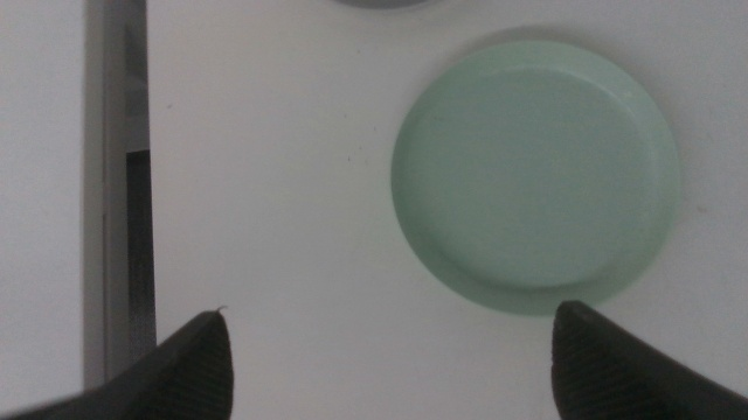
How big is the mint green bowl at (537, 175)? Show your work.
Physical size ≈ 19.1 cm
Opposite edges: (422, 94), (649, 263)
Apparent size = √((649 - 422)² + (263 - 94)²) = 283 px
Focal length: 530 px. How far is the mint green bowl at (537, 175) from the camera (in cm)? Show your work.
Depth = focal length · physical size / apparent size = 530 · 19.1 / 283 = 35.8 cm
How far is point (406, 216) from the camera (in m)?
0.38
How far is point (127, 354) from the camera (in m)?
0.42
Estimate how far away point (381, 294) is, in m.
0.37
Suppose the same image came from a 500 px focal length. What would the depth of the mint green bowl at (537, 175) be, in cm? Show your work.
Depth = focal length · physical size / apparent size = 500 · 19.1 / 283 = 33.7 cm
